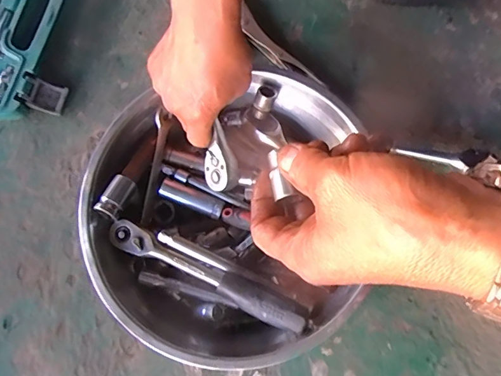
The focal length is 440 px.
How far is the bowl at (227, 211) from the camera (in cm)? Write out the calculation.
Edge pixels: (258, 64), (256, 369)
True size ≈ 29.7 cm
Size in the image = √((258 - 256)² + (369 - 64)²) = 305 px
Distance from the camera = focal length × true size / size in the image = 440 × 29.7 / 305 = 42.8 cm
